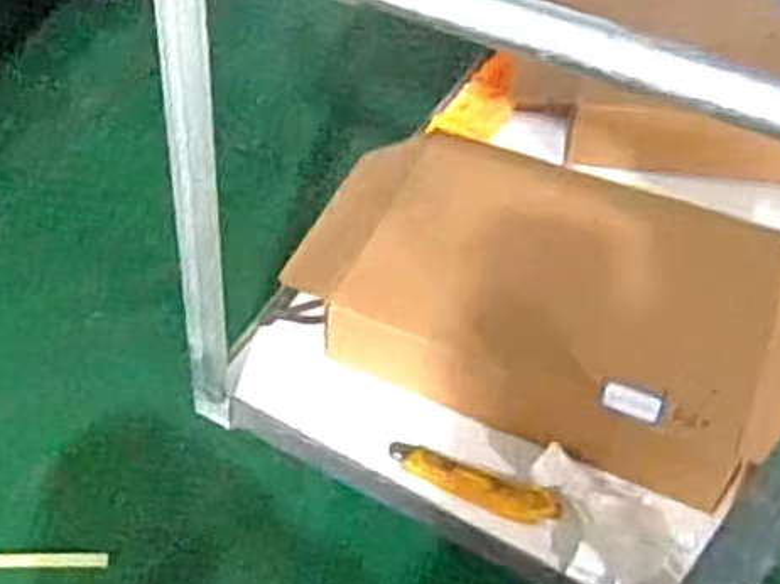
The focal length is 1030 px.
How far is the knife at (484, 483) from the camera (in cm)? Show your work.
Edges: (389, 451), (563, 509)
Actual size across the view ~ 15.5 cm
Size in the image = sqrt((563 - 389)**2 + (509 - 451)**2) = 183 px
Distance from the camera = focal length * actual size / size in the image = 1030 * 15.5 / 183 = 87.2 cm
